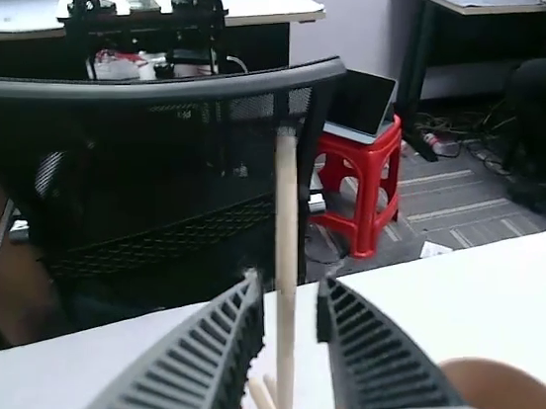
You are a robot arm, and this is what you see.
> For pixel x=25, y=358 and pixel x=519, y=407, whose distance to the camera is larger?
pixel x=25, y=358
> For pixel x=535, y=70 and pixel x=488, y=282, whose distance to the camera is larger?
pixel x=535, y=70
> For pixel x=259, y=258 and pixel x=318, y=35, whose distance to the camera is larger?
pixel x=318, y=35
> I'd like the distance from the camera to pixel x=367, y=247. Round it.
around 150 cm
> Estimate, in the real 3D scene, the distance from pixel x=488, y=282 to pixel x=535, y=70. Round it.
around 156 cm
